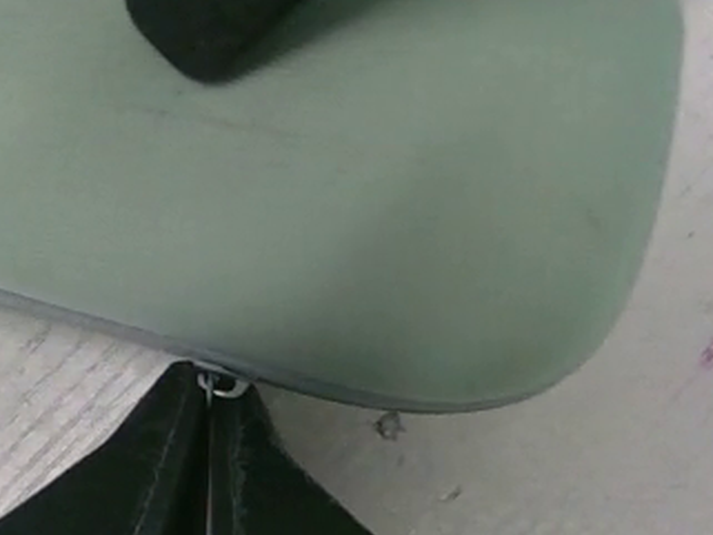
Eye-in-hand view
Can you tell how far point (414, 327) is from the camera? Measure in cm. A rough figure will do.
11 cm
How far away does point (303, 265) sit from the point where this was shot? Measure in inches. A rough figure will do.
4 in
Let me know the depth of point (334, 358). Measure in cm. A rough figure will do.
11 cm
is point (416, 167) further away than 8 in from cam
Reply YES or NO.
NO
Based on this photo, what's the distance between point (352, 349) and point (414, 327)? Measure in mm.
7 mm
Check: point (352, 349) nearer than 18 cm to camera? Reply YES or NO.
YES
